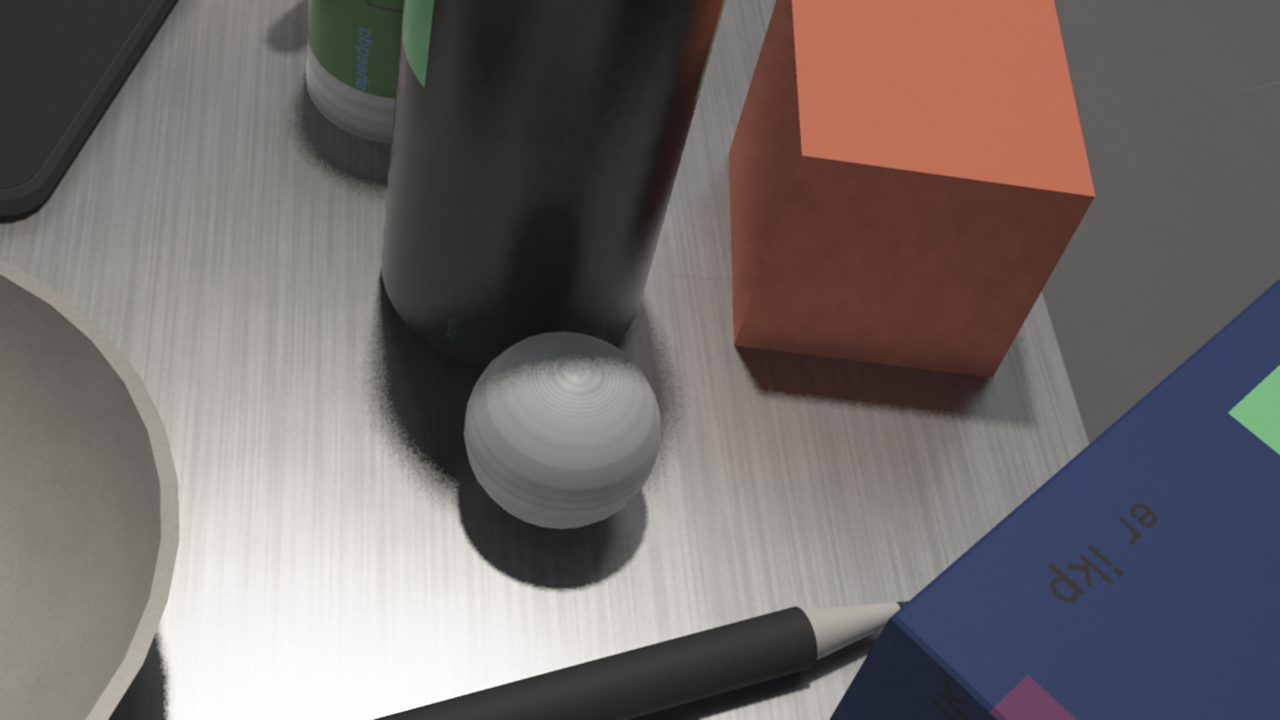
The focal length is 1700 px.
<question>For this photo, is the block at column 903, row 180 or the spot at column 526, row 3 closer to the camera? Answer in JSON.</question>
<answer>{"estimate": "spot at column 526, row 3"}</answer>
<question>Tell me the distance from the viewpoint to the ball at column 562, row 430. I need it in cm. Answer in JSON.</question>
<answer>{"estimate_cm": 32.5}</answer>
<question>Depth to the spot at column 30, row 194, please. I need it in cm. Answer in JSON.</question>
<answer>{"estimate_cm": 37.5}</answer>
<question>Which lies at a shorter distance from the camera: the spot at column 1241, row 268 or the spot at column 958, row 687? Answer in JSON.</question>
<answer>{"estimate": "spot at column 958, row 687"}</answer>
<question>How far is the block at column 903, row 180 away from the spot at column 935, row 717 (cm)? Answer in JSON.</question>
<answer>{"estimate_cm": 11.9}</answer>
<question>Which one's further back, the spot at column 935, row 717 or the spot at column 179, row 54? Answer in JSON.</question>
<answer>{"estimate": "spot at column 179, row 54"}</answer>
